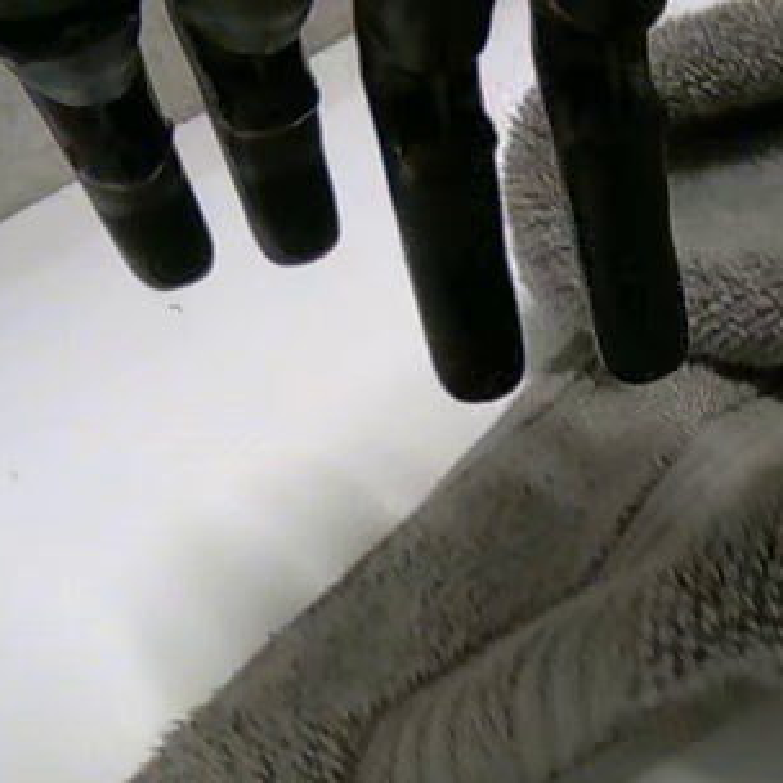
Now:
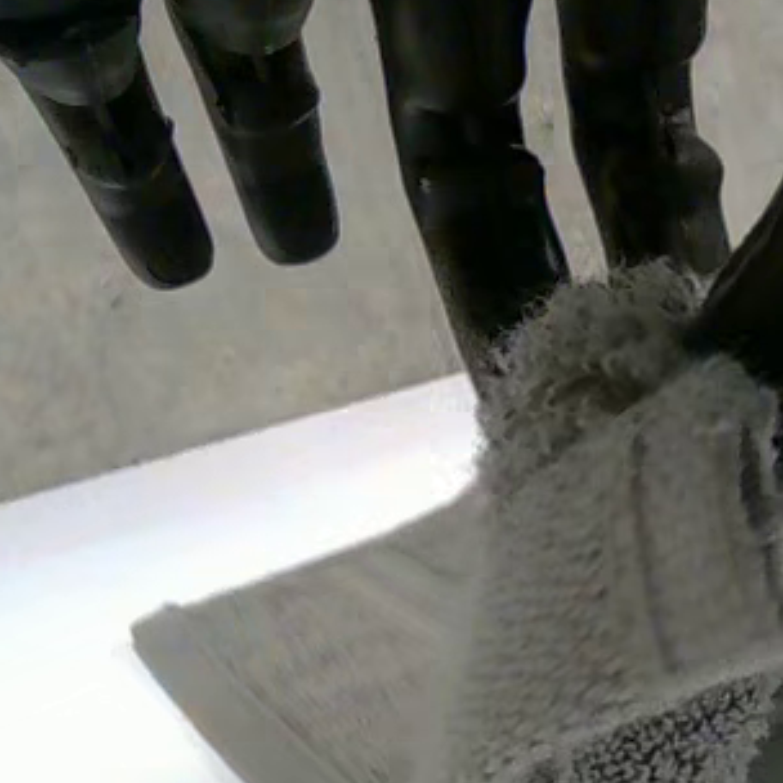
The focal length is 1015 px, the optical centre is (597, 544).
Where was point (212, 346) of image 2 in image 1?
out of view
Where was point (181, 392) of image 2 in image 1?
out of view
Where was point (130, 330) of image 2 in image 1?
out of view
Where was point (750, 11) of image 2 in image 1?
out of view
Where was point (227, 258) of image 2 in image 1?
out of view
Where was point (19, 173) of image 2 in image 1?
out of view
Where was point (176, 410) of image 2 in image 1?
out of view
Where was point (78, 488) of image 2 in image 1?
out of view
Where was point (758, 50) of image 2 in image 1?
out of view
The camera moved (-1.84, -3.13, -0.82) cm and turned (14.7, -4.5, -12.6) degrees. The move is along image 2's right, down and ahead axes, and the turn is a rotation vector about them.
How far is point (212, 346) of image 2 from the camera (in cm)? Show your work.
In image 1: out of view, so can't triangulate
Estimated depth ≈ 65.3 cm
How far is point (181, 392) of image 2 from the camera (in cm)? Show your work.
In image 1: out of view, so can't triangulate
Estimated depth ≈ 65.2 cm
